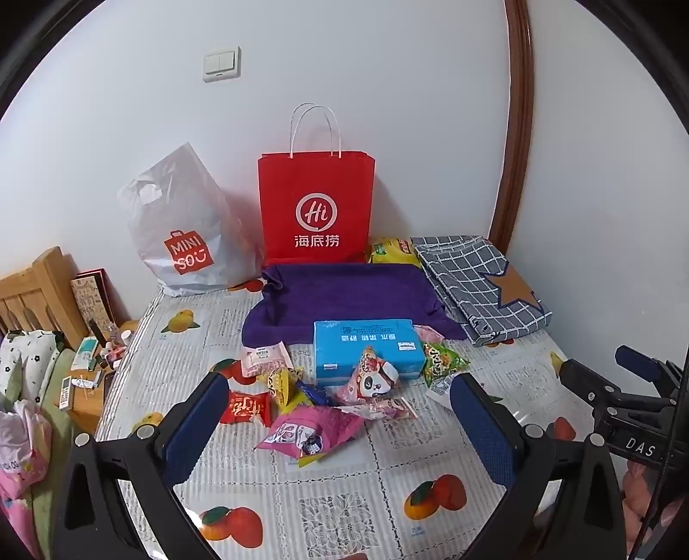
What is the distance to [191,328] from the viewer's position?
0.450m

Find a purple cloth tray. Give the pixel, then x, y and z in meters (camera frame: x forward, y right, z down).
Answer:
(345, 297), at (0.548, 0.011, -0.002)

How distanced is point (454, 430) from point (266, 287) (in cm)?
40.7

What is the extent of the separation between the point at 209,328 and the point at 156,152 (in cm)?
46.4

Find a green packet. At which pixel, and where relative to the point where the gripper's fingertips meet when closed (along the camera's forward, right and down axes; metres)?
(442, 362), offset (0.240, 0.154, 0.061)

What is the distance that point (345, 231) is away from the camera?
1.814 ft

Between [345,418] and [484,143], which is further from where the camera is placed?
[484,143]

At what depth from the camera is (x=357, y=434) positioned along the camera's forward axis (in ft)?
1.024

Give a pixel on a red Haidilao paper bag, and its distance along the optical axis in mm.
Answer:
(317,207), 516 mm

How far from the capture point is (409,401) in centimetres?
35.7

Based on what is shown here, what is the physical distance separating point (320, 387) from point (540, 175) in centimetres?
77.8

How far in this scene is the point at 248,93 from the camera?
0.436 m

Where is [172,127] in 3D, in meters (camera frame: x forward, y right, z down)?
(0.436, -0.398, -0.408)

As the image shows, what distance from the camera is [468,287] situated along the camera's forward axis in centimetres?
55.4

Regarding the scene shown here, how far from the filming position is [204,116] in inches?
17.47

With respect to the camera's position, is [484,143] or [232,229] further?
[484,143]

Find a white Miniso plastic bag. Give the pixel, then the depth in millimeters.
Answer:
(181,233), 437 millimeters

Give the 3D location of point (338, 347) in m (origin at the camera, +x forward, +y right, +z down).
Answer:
(0.360, -0.002, 0.067)

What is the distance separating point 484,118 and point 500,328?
0.581 metres

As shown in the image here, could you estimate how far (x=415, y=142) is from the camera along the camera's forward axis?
57.1 cm

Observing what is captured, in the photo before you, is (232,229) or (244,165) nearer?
(232,229)

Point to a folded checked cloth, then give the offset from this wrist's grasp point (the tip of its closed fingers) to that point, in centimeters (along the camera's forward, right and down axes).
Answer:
(482, 284), offset (43.8, 34.3, -6.9)

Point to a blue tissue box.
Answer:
(365,340)
